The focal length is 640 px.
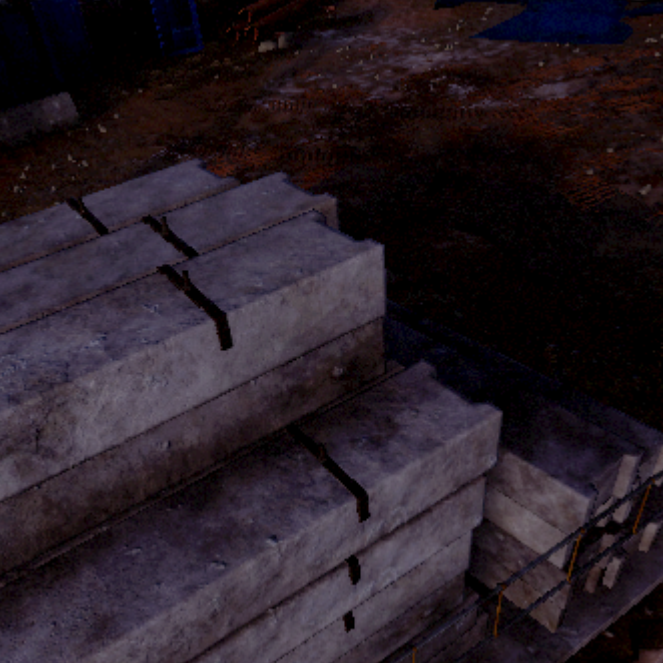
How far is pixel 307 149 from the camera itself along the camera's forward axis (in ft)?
44.2

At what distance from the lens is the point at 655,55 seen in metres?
15.8

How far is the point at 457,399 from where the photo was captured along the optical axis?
3.26 m

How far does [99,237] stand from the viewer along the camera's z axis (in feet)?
11.4

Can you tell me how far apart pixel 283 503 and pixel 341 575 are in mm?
486

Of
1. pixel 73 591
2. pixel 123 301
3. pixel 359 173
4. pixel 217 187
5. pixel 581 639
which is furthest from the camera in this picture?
pixel 359 173

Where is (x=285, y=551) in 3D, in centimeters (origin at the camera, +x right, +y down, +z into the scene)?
(-20, 95, 263)

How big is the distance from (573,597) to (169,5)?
22.3 meters

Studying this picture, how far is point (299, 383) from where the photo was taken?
313cm

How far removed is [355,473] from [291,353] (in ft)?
2.07

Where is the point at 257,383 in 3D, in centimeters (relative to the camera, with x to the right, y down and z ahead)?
(-35, 26, 297)

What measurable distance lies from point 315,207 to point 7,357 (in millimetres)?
1714

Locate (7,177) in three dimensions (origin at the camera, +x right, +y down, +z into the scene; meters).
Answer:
(-6.90, -3.17, 13.86)

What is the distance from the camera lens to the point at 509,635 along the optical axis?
4.42m

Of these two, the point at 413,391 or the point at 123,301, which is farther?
the point at 413,391

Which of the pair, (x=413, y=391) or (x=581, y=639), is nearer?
(x=413, y=391)

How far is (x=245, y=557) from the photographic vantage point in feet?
8.36

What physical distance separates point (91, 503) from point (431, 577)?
1909 mm

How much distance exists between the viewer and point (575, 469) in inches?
149

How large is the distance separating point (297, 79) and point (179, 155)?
206 inches

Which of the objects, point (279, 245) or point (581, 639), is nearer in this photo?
point (279, 245)

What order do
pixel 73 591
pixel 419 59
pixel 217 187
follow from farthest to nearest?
pixel 419 59 > pixel 217 187 > pixel 73 591

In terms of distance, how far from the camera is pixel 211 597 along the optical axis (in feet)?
8.11
